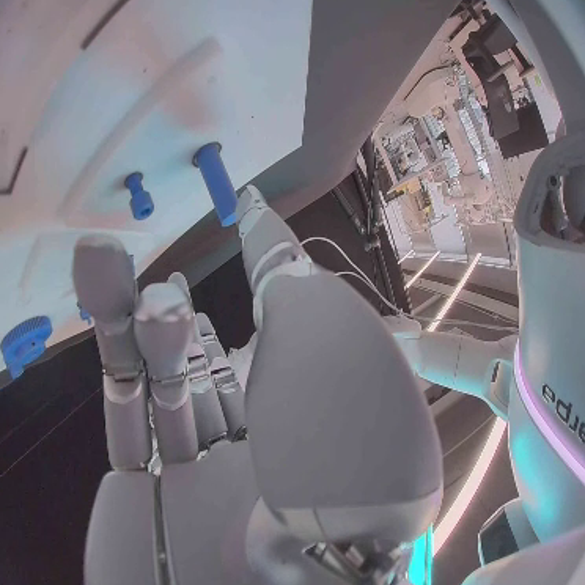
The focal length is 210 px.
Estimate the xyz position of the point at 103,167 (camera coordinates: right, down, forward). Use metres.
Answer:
(-0.091, -0.052, 0.071)

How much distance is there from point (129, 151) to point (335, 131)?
239mm

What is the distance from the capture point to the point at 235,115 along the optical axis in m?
0.115

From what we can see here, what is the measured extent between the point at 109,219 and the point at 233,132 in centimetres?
9.8

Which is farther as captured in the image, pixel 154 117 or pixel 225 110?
pixel 225 110

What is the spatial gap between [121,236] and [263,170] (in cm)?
15.7

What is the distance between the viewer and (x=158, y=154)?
96mm

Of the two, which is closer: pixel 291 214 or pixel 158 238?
pixel 158 238

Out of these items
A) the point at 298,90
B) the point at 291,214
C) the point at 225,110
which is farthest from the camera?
the point at 291,214

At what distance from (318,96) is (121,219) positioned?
17.2 cm

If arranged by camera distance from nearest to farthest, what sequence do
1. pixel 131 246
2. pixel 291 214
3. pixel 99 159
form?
pixel 99 159 → pixel 131 246 → pixel 291 214

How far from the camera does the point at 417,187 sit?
301.1 centimetres

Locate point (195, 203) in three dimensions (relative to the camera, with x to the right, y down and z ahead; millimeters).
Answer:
(-92, -71, 186)

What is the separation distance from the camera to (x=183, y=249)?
0.954ft

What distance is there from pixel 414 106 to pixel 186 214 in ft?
8.755

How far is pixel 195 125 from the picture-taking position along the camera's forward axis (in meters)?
0.099

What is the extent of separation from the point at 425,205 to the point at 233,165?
397.6 centimetres

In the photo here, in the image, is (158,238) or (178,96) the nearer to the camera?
(178,96)

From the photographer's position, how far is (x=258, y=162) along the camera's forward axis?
0.200 metres

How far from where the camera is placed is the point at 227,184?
12.0 cm

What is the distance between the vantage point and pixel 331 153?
31.2 cm

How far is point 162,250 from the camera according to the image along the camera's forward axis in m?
0.233

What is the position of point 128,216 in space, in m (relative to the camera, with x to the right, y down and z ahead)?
(-0.115, -0.046, 0.119)
